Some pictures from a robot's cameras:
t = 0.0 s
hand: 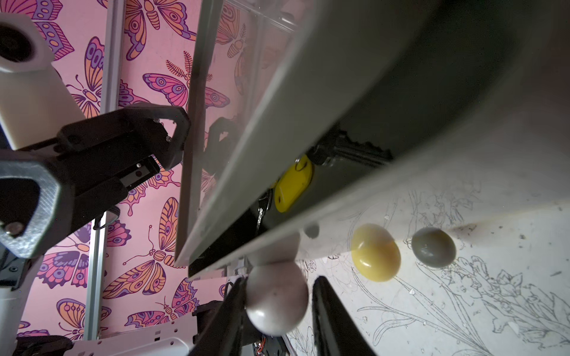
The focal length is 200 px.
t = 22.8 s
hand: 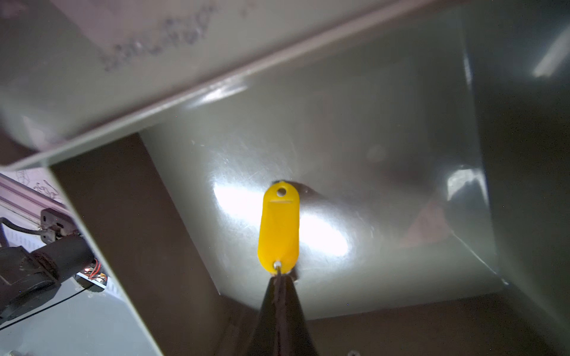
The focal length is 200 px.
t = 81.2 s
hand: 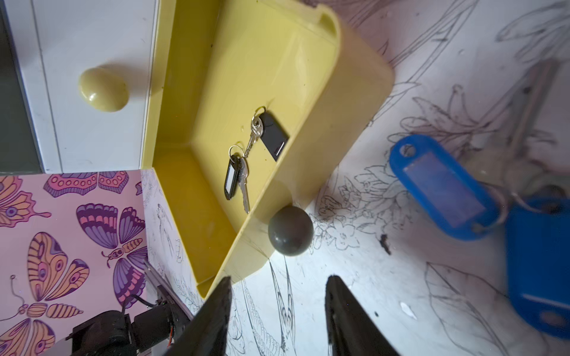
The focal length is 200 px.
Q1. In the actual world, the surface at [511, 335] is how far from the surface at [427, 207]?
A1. 5.6cm

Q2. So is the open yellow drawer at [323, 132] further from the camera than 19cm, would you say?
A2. No

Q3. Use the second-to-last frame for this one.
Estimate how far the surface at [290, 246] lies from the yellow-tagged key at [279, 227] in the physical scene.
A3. 1.1cm

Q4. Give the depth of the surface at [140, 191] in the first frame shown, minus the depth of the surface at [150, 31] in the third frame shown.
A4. 44.6cm

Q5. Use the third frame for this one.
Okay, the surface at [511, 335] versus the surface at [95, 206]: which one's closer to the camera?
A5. The surface at [511, 335]

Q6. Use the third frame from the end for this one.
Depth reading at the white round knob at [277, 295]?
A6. 7.7cm

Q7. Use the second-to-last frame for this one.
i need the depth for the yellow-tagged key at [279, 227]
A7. 11.0cm

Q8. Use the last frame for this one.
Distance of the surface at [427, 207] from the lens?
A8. 9.0cm

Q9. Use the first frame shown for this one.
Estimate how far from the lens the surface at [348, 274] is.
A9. 27.5cm

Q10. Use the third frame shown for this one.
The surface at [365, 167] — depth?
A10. 12.0cm

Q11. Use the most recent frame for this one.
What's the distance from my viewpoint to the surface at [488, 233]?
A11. 8.4cm

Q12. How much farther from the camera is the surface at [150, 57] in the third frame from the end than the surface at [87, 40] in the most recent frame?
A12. 41.9cm

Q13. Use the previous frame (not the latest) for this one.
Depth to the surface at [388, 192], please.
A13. 11.8cm

